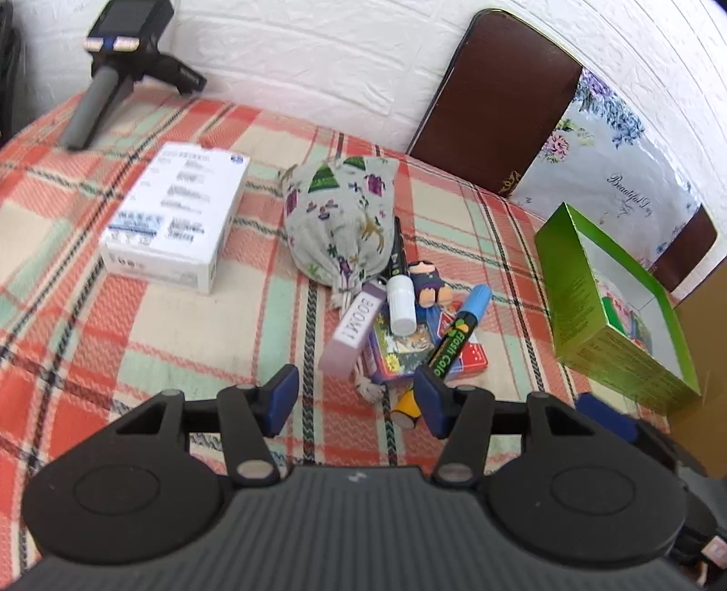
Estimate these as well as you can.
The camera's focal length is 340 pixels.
**Question:** Checking: how far is the spot at pixel (288, 436) from my camera right now?
**Answer:** Around 0.167m.

**Question:** please estimate depth for the spot at pixel (304, 369)
**Answer:** Depth: 0.194m.

**Question:** Quick one: the spot at pixel (455, 268) or the spot at pixel (287, 131), which is farther out from the camera?
**Answer:** The spot at pixel (287, 131) is further.

**Question:** The spot at pixel (551, 108) closer than 0.1m to the lens?
**Answer:** No.

**Question:** Looking from the camera, how much further away is the spot at pixel (95, 323) than the spot at pixel (232, 395)?
**Answer:** 0.062m behind.

**Question:** Roughly how far is the spot at pixel (287, 131) from the spot at pixel (95, 323) in the actual scene?
**Answer:** roughly 0.295m

